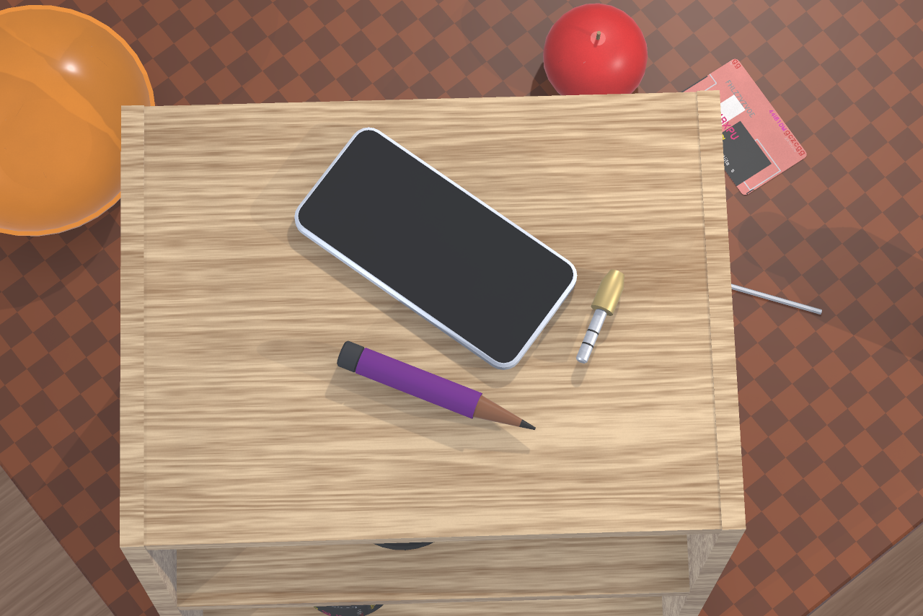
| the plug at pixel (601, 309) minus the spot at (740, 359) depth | -40 cm. |
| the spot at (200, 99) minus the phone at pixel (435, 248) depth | 44 cm. |
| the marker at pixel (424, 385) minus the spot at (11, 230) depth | -38 cm. |
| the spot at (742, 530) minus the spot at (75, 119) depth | -46 cm. |
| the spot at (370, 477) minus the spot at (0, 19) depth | -43 cm. |
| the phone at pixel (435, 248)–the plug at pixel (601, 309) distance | 9 cm. |
